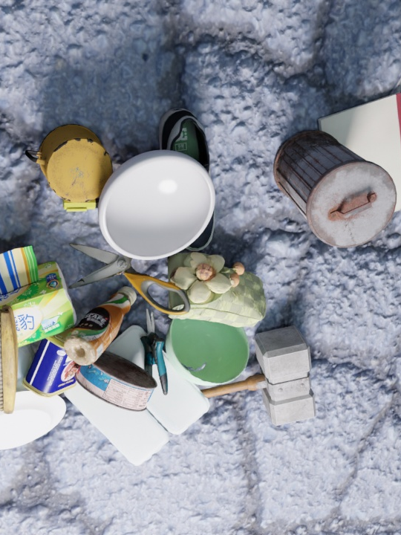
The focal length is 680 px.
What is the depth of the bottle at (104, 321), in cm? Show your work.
Edges: (68, 357), (135, 291)
Actual size ≈ 15.0 cm
Size in the image = √((135 - 68)² + (357 - 291)²) = 94 px
Depth = focal length · actual size / size in the image = 680 · 15.0 / 94 = 108.5 cm
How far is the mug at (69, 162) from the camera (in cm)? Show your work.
Edges: (45, 137), (94, 205)
Actual size ≈ 12.5 cm
Size in the image = √((94 - 45)² + (205 - 137)²) = 84 px
Depth = focal length · actual size / size in the image = 680 · 12.5 / 84 = 101.2 cm
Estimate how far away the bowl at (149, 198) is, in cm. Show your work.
Edges: (98, 205), (215, 205)
Actual size ≈ 17.2 cm
Size in the image = 215 - 98 = 117 px
Depth = focal length · actual size / size in the image = 680 · 17.2 / 117 = 100.0 cm
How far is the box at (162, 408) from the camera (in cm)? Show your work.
Edges: (111, 343), (188, 428)
Actual size ≈ 20.1 cm
Size in the image = √((188 - 111)² + (428 - 343)²) = 115 px
Depth = focal length · actual size / size in the image = 680 · 20.1 / 115 = 118.9 cm
